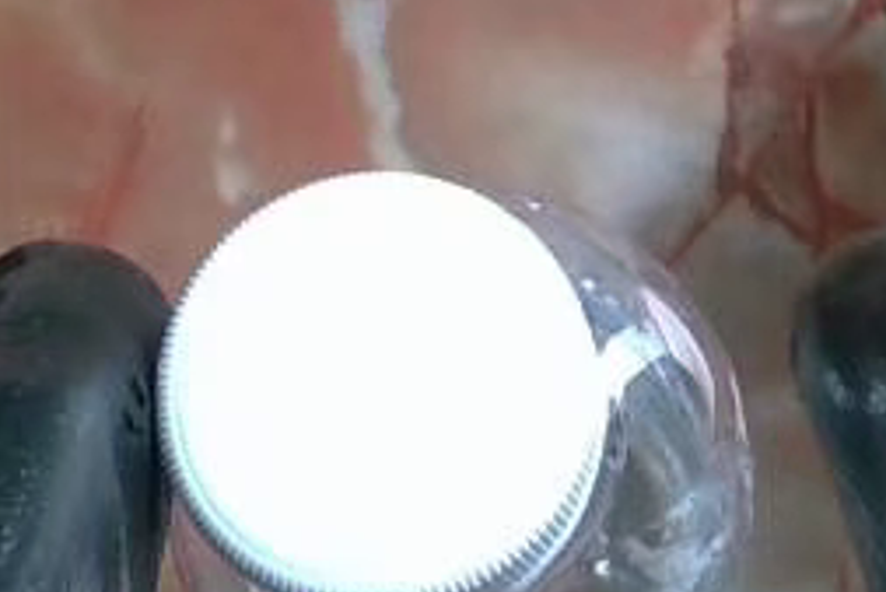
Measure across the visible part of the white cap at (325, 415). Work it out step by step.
Physical span ≈ 2.7 cm
Edges: (174, 466), (589, 328)
Span in pixels = √((589 − 174)² + (466 − 328)²) = 437 px
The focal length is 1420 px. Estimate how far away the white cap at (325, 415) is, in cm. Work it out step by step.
Distance from the camera = focal length × physical span / span in pixels = 1420 × 2.7 / 437 = 8.8 cm
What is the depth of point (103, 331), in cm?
9.0
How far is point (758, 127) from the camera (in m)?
0.228
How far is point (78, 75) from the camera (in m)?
0.257
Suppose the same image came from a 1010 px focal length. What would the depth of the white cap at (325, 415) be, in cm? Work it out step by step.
Distance from the camera = focal length × physical span / span in pixels = 1010 × 2.7 / 437 = 6.2 cm
